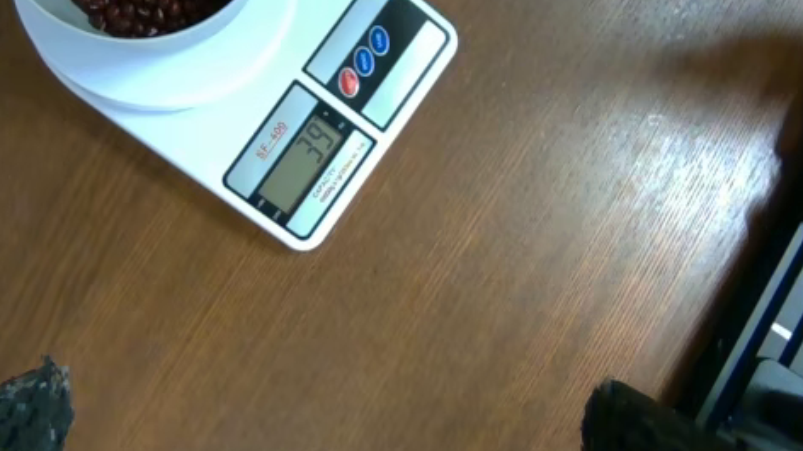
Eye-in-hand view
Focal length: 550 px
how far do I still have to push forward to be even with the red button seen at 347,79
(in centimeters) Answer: 23.1 cm
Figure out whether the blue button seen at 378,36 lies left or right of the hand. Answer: right
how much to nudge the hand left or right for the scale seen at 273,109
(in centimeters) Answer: left 3.3 cm
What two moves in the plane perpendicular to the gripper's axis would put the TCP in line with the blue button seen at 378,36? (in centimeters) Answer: right 2.3 cm; up 2.4 cm
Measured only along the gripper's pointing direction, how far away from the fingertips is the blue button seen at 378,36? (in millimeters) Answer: 244 mm
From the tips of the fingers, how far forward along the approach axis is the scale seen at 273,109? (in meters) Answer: 0.217 m
